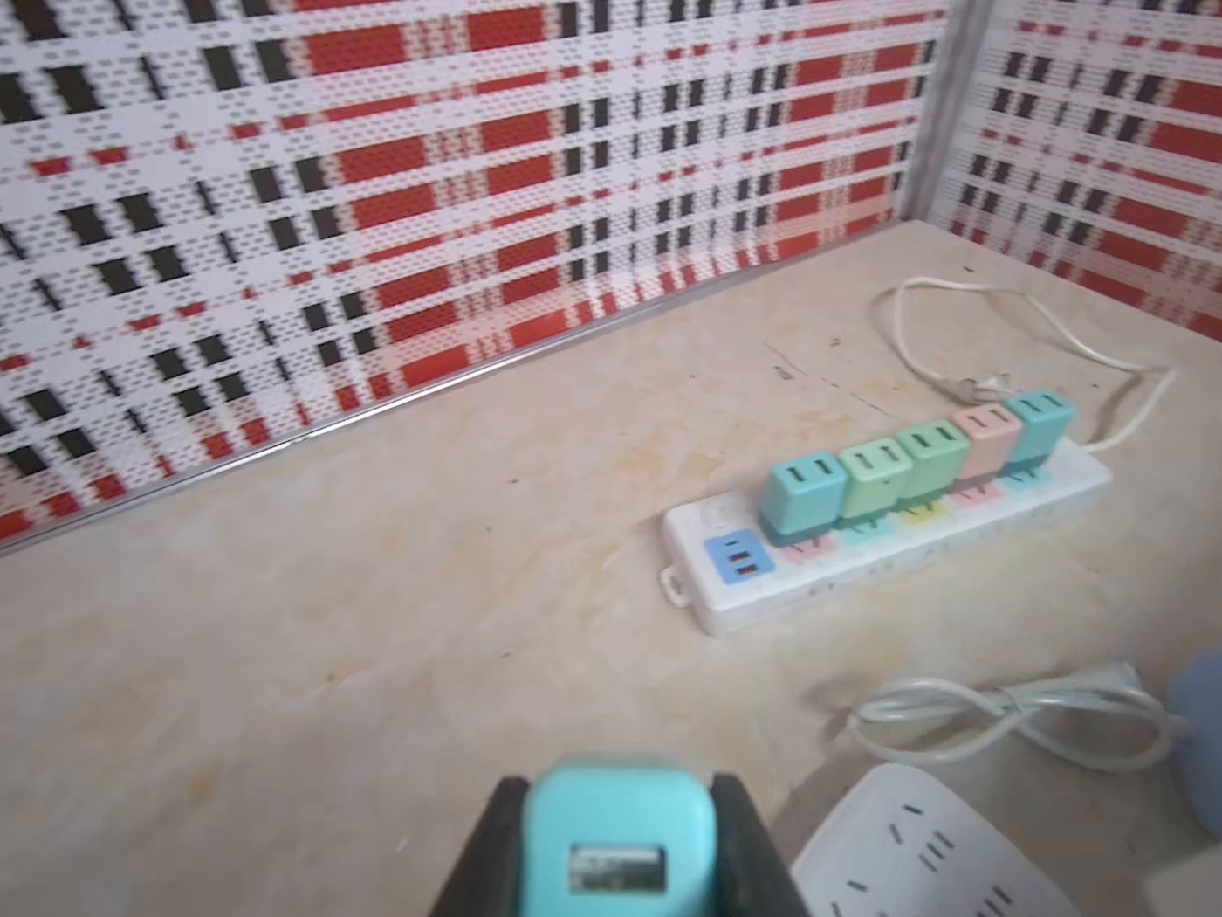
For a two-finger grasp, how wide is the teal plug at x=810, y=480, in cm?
Looks like 5.0 centimetres.

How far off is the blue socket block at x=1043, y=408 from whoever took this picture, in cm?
About 37.2 centimetres.

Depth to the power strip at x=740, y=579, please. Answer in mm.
Estimated at 345 millimetres.

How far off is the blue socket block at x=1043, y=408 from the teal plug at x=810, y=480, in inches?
That's roughly 6.7 inches.

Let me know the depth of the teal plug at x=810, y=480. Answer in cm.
Close to 33.5 centimetres.

